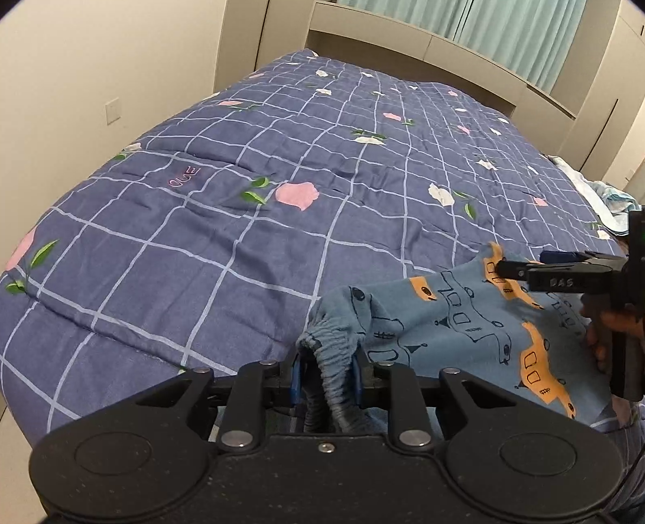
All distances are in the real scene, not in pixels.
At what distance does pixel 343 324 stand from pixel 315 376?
0.094ft

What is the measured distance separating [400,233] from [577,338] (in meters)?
0.21

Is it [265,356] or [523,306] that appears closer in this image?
[265,356]

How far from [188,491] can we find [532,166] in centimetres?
93.8

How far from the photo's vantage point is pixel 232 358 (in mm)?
161

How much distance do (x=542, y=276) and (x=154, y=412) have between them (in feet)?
0.93

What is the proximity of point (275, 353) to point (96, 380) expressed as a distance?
10.7cm

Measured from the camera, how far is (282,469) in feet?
0.16

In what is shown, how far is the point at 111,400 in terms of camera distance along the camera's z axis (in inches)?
4.59

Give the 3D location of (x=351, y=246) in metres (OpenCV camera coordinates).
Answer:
(0.024, -0.013, 0.250)

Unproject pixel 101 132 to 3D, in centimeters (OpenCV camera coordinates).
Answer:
(-87.6, -52.9, 88.7)

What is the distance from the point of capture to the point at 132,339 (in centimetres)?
14.8

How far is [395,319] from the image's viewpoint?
179 mm

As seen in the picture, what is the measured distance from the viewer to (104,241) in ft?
0.63

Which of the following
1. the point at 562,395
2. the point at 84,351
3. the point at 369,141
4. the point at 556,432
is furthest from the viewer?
the point at 369,141

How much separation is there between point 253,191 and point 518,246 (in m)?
0.34

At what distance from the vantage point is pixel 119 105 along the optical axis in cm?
92.8

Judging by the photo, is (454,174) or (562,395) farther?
(454,174)

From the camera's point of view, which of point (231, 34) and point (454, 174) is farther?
point (231, 34)

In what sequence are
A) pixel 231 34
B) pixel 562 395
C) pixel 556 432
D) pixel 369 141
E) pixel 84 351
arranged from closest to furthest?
pixel 556 432 → pixel 84 351 → pixel 562 395 → pixel 369 141 → pixel 231 34

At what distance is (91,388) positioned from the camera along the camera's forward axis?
4.60 inches

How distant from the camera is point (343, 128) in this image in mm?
461

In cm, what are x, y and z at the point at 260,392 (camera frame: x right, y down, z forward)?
(-1.8, 3.8, 8.1)
